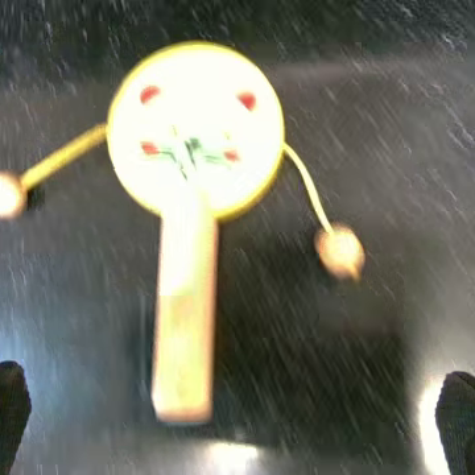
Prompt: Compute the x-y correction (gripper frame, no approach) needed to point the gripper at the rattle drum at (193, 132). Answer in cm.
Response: Left 1.1 centimeters; up 4.5 centimeters.

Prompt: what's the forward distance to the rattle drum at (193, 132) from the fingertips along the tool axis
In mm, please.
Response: 40 millimeters.

